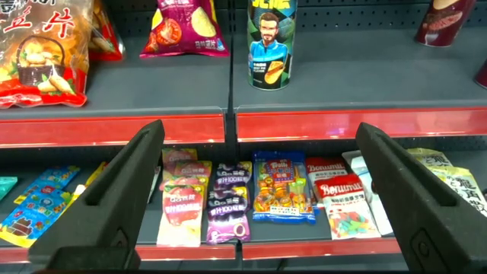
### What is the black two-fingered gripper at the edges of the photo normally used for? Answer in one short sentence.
It is used to grasp and move objects.

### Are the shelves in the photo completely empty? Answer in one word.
No

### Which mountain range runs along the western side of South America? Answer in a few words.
The Andes

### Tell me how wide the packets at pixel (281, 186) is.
15.6 centimetres

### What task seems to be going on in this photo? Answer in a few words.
Picking or stocking shelf items

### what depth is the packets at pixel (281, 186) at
69.9 centimetres

